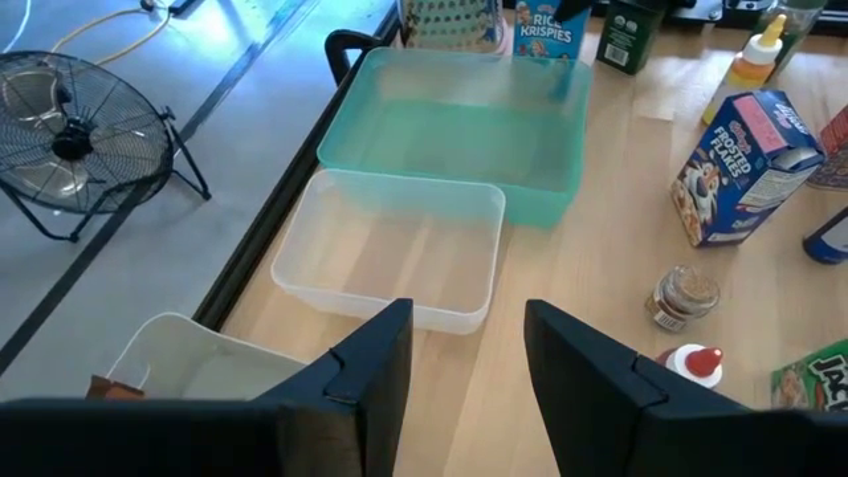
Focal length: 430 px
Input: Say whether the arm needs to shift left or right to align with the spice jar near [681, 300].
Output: right
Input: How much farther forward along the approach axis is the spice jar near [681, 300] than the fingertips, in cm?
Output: 19.7 centimetres
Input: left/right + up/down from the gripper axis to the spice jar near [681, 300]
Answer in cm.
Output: right 18.4 centimetres and down 9.8 centimetres
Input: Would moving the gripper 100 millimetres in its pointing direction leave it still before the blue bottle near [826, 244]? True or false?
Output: true
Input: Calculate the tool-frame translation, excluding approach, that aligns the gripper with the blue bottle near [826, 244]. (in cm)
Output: right 33.6 centimetres and down 7.2 centimetres
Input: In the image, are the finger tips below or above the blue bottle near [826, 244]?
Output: below
